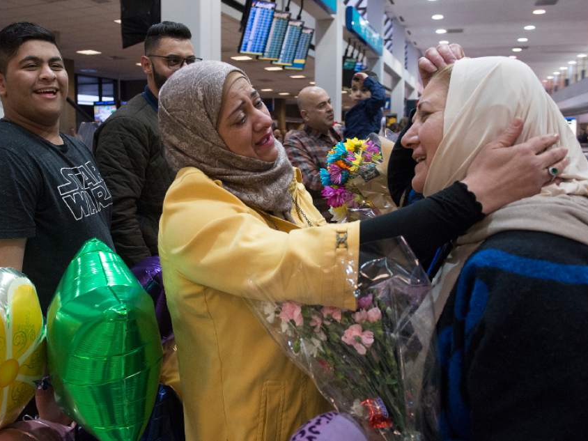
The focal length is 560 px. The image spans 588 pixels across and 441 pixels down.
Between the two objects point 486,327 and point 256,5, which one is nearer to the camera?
point 486,327

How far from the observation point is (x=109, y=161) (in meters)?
2.58

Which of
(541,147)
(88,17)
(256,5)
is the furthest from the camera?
(88,17)

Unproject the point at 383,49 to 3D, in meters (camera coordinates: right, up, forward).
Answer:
(2.08, 3.98, 12.94)

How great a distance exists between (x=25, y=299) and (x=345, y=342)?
68cm

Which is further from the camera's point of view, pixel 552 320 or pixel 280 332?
pixel 280 332

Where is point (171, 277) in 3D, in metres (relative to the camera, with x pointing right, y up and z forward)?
(-0.29, -0.14, 1.32)

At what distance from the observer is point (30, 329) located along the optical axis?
1165 millimetres

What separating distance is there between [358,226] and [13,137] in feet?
4.57

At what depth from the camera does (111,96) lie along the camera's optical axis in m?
19.8

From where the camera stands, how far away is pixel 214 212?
1.22 meters

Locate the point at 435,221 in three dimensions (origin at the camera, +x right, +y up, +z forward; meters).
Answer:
(0.28, 0.00, 1.12)

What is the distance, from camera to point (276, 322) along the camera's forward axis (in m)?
1.13

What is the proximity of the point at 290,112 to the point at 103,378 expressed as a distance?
29291 millimetres

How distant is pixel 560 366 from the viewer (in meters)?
0.93

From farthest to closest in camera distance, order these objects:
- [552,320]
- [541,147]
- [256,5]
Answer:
[256,5], [541,147], [552,320]

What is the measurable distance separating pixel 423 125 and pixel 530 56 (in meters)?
25.1

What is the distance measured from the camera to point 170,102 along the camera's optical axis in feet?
5.05

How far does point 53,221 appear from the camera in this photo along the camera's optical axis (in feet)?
6.29

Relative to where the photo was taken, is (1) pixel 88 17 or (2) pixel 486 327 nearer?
(2) pixel 486 327

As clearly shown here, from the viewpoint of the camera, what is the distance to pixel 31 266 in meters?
1.89

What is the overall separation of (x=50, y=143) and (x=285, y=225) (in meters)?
1.10

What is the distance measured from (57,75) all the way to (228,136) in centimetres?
110
